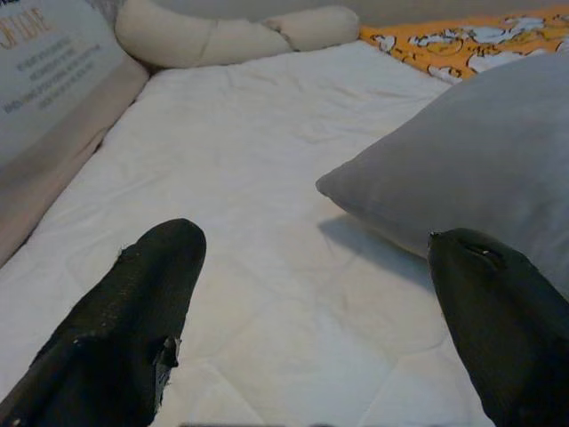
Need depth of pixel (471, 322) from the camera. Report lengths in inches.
I'd say 3.2 in.
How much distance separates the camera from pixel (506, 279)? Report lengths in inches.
Around 2.8 in.
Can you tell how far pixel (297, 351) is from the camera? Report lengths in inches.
About 12.5 in from the camera.
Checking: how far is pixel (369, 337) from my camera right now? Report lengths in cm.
It's roughly 31.5 cm from the lens.
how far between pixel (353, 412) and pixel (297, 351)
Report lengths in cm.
6.6 cm or so.
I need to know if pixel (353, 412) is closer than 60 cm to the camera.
Yep
